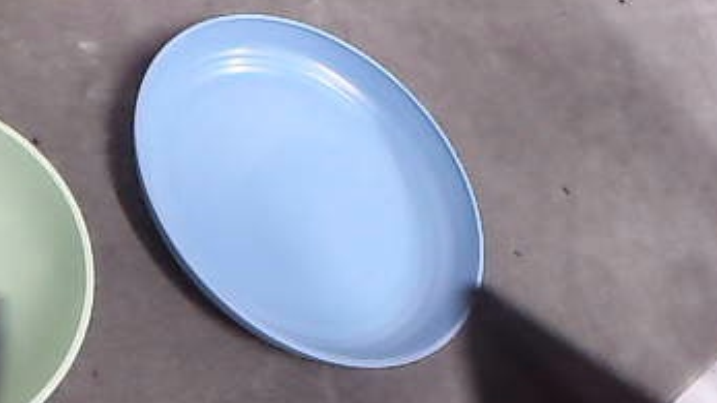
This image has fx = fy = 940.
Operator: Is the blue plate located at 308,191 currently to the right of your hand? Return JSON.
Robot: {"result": true}
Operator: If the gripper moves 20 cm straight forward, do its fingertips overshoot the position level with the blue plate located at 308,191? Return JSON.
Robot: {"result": false}
